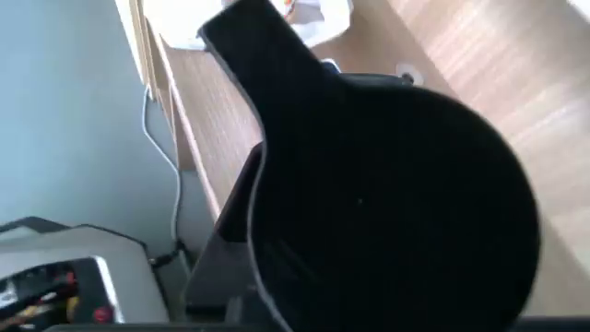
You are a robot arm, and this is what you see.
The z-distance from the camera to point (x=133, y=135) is 1.112 m.
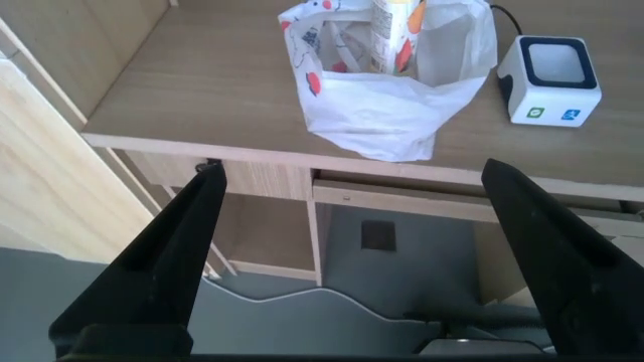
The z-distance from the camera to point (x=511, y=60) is 0.459 m.
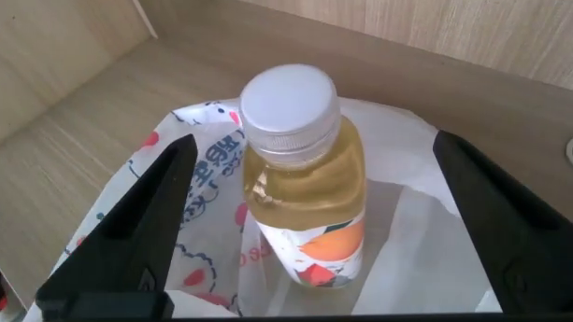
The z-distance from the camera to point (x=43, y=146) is 0.381 m.
